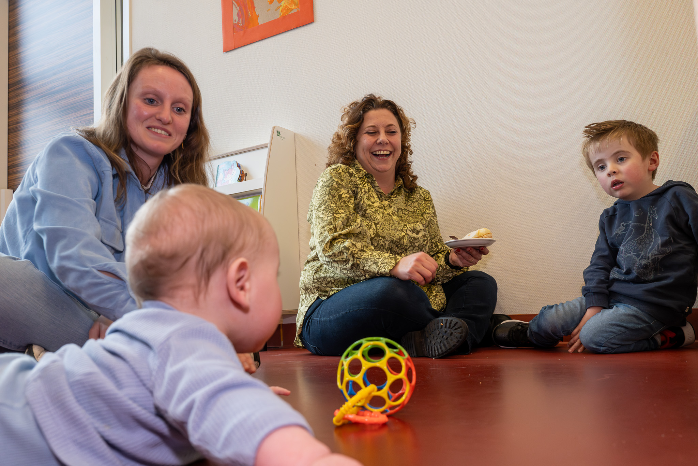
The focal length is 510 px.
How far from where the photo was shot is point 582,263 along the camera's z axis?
6.78 feet

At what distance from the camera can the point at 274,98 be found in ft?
9.21

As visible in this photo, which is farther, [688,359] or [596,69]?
[596,69]

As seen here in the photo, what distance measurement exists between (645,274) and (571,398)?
99 centimetres

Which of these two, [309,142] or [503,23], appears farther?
[309,142]

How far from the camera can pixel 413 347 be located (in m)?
1.69

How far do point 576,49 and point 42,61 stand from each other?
3.27 metres

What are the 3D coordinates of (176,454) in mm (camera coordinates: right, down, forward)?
(-183, 235, 543)

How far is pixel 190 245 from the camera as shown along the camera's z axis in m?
0.53

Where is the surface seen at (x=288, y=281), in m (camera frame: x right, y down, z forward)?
(-0.29, 0.23, 2.48)

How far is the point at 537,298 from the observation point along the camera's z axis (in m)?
2.13

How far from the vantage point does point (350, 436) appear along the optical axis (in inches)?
27.2

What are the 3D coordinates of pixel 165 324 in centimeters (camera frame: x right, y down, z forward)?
(-18, 9, 49)

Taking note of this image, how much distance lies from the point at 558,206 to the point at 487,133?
44 cm

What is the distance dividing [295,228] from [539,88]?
1300 mm

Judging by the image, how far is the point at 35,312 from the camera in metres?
1.03

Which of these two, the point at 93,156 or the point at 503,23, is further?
the point at 503,23

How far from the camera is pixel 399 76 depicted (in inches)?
97.1

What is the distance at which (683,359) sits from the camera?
1.35 metres

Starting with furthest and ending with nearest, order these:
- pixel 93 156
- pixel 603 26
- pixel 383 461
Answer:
pixel 603 26
pixel 93 156
pixel 383 461

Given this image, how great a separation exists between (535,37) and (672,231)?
102 centimetres

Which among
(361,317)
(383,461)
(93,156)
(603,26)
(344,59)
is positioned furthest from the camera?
(344,59)

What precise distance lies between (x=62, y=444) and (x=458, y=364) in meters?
1.14
